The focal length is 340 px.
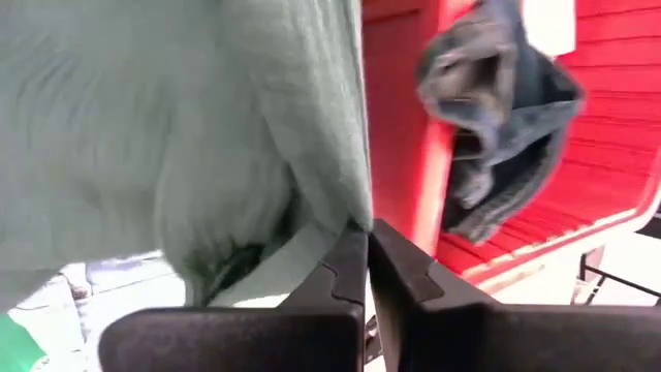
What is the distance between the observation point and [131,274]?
255mm

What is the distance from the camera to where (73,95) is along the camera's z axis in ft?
0.624

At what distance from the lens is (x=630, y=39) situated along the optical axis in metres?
0.399

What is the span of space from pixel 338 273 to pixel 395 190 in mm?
128

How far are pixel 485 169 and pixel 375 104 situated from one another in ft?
0.256

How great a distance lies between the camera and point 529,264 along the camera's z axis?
268 mm

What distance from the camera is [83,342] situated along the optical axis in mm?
247

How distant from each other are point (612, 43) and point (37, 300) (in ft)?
2.073

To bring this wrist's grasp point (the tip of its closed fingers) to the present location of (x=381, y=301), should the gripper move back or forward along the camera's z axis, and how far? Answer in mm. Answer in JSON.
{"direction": "back", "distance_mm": 24}

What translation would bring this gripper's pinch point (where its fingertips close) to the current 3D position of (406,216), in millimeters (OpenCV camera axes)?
(32, -2, 76)

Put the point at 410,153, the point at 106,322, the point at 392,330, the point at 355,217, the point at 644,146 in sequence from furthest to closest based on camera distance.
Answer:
1. the point at 644,146
2. the point at 106,322
3. the point at 410,153
4. the point at 355,217
5. the point at 392,330

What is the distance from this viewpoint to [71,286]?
0.232m

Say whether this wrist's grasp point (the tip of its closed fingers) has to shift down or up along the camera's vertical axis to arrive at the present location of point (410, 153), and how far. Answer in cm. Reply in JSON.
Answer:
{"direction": "up", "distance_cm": 3.6}

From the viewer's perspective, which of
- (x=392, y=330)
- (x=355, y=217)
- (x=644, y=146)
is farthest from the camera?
(x=644, y=146)

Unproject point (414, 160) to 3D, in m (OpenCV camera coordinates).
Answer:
(0.044, -0.014, 0.176)

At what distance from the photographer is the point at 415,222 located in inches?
7.13

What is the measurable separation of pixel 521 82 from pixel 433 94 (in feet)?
0.352

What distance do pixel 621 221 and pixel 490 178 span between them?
292mm

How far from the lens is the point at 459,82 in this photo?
14.2 centimetres

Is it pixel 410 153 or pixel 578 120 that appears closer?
pixel 410 153

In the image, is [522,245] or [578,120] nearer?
[522,245]

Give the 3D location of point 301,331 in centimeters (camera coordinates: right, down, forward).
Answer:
(-0.3, 1.5, 3.5)

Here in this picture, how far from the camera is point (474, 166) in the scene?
201 mm

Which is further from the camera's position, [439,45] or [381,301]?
[439,45]

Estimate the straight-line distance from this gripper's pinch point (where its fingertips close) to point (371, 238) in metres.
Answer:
0.016

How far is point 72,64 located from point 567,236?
0.407m

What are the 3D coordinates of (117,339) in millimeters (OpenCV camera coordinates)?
(-22, 16, 35)
